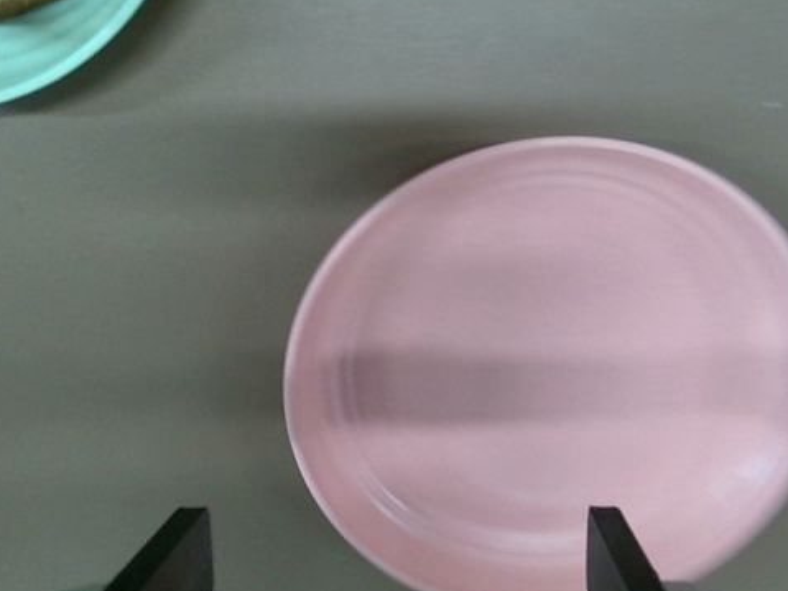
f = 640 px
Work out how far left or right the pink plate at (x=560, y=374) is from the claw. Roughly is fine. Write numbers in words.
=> Fifty-seven millimetres to the right.
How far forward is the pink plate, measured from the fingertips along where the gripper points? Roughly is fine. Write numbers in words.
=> Ninety millimetres.
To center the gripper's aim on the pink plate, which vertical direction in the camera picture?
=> Up.
